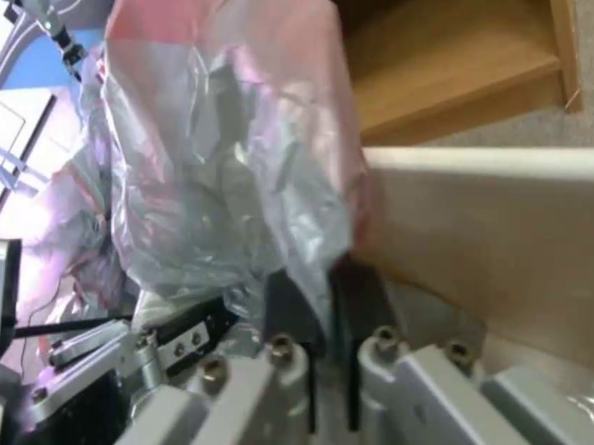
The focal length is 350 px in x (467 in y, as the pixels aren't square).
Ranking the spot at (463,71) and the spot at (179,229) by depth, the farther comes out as the spot at (463,71).
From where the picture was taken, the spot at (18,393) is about six inches away.
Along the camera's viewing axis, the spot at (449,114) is nineteen inches out.
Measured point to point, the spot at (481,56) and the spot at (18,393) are twenty inches apart.
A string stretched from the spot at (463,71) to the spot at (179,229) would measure seventeen inches.
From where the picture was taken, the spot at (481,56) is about seventeen inches away.
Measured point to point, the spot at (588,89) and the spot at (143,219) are twenty inches apart.
